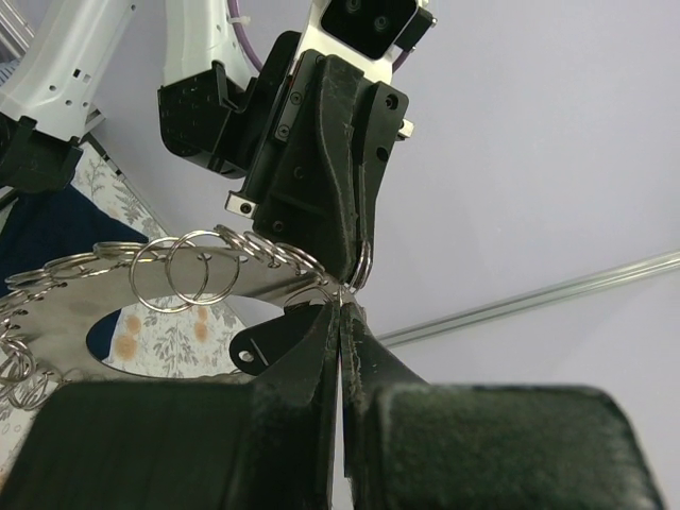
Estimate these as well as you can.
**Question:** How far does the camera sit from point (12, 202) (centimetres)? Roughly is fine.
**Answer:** Depth: 51 cm.

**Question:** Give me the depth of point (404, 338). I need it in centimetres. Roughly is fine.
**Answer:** I'd estimate 102 cm.

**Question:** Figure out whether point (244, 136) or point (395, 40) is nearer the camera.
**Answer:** Should be point (395, 40).

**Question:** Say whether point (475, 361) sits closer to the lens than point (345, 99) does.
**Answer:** No.

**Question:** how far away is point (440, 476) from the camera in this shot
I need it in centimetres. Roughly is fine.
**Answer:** Roughly 3 cm.

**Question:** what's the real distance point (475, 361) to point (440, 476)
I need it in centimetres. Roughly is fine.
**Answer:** I get 95 cm.

